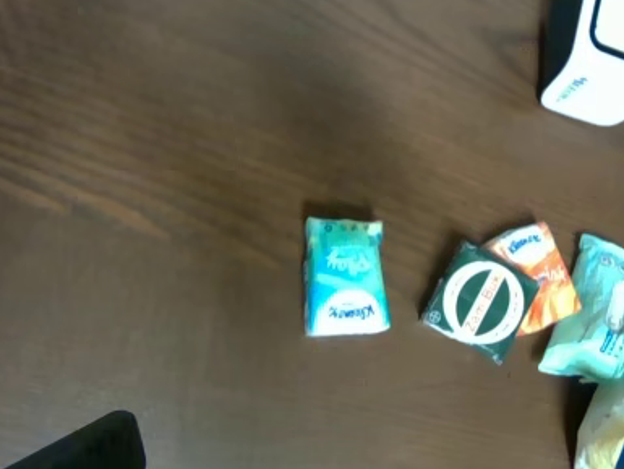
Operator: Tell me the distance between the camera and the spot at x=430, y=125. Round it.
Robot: 41 cm
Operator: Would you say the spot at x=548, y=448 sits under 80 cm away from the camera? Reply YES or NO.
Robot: YES
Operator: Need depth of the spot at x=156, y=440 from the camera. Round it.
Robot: 32 cm
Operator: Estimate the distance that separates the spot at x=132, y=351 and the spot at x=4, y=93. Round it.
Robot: 17 cm
